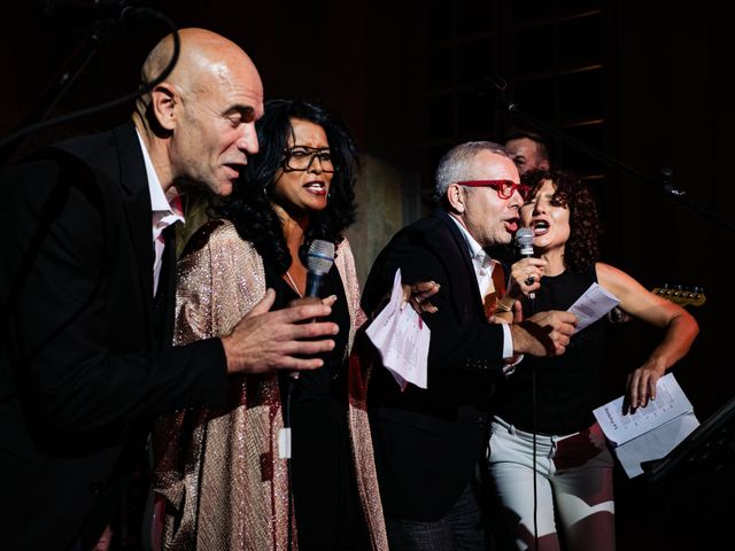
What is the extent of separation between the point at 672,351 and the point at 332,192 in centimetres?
169

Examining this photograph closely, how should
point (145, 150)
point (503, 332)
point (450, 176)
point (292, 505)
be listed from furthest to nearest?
point (450, 176), point (503, 332), point (292, 505), point (145, 150)

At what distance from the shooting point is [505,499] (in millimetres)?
3260

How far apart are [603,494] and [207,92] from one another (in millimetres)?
2286

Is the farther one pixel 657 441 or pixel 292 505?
pixel 657 441

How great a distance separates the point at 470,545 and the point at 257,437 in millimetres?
1093

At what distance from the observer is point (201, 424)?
2395mm

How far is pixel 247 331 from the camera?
193 cm

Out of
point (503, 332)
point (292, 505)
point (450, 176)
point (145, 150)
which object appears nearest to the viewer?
point (145, 150)

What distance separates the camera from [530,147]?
4434 mm

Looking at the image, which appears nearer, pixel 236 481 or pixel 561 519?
pixel 236 481

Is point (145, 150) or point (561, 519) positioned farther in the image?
point (561, 519)

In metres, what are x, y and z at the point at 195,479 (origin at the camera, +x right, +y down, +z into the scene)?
(-0.52, 0.62, 2.36)

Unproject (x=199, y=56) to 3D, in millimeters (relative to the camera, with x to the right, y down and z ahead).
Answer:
(-465, -604, 2141)

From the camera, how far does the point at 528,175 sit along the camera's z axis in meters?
3.84

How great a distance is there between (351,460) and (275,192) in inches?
40.1

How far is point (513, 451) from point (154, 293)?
1796 millimetres

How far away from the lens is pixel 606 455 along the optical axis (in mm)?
3342

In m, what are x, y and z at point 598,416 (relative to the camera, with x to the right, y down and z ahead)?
(0.96, 0.58, 3.22)

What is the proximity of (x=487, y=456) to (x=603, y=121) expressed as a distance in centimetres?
324

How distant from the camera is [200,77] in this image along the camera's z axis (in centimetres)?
213

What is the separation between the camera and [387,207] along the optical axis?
6.42 metres

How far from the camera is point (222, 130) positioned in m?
2.14
